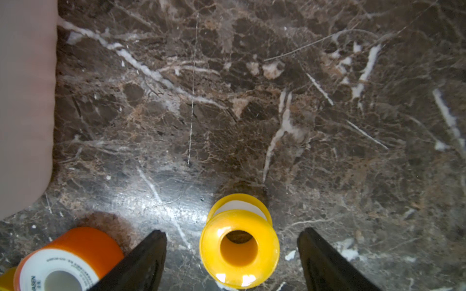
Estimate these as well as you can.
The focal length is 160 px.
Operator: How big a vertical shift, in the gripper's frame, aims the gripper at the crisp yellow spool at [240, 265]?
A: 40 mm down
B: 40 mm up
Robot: A
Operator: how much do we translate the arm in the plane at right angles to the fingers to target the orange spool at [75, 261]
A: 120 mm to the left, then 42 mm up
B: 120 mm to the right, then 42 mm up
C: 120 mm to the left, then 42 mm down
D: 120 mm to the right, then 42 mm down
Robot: C
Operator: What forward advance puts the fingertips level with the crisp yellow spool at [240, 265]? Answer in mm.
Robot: 8 mm.
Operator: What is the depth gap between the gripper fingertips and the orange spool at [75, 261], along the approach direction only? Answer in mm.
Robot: 10 mm.
